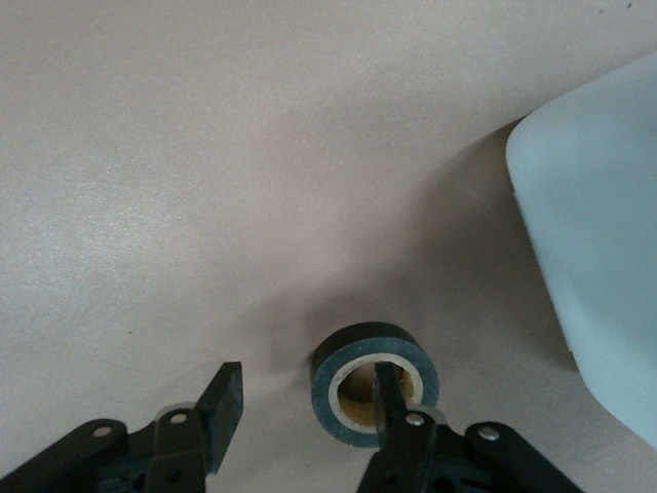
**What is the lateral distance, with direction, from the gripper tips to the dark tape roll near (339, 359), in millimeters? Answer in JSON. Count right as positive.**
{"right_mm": 13}

